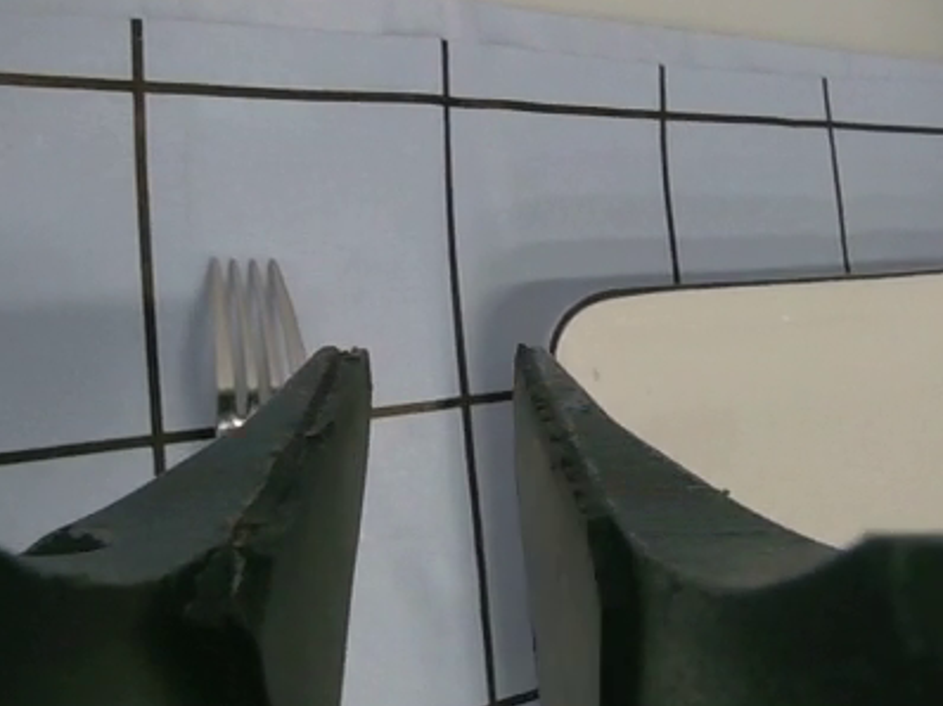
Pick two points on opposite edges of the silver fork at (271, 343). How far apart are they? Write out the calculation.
Real span ≈ 2.1 cm
Edge pixels: (214, 347), (302, 342)
Span in the image = √((302 − 214)² + (347 − 342)²) = 88 px
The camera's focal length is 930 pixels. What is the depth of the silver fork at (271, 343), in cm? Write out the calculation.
Distance = focal length × real span / span in the image = 930 × 2.1 / 88 = 22.2 cm
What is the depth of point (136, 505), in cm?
8.4
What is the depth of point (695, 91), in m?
0.308
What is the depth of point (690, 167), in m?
0.304
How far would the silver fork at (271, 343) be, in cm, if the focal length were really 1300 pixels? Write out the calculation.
Distance = focal length × real span / span in the image = 1300 × 2.1 / 88 = 31.0 cm
